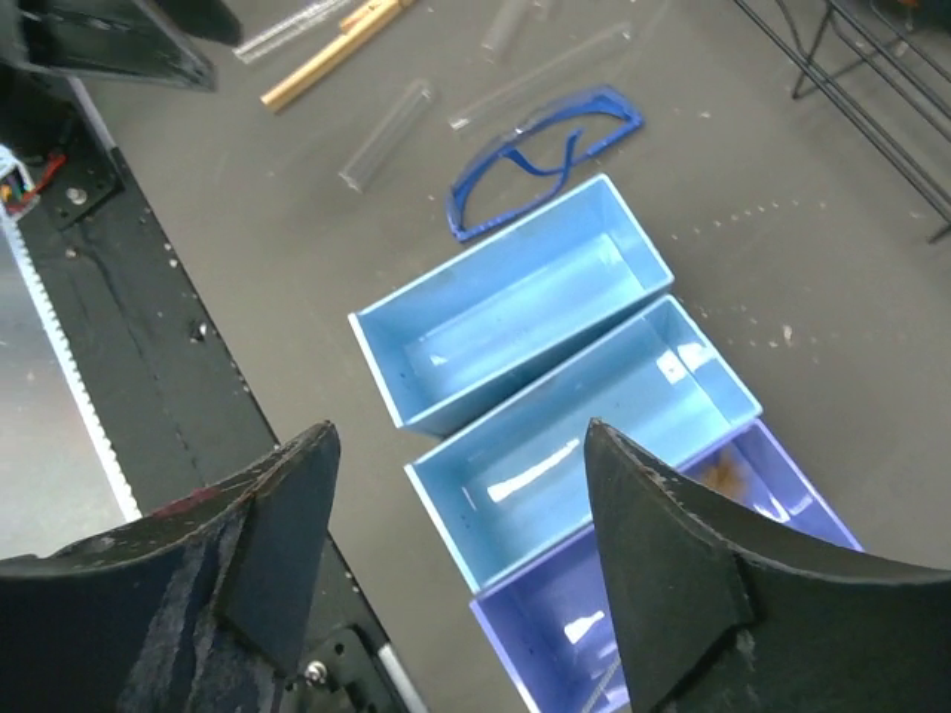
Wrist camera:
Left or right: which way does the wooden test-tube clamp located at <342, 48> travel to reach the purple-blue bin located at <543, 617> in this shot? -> Right.
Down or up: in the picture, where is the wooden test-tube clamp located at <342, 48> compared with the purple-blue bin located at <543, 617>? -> Up.
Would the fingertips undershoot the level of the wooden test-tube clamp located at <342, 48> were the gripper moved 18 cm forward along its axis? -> Yes.
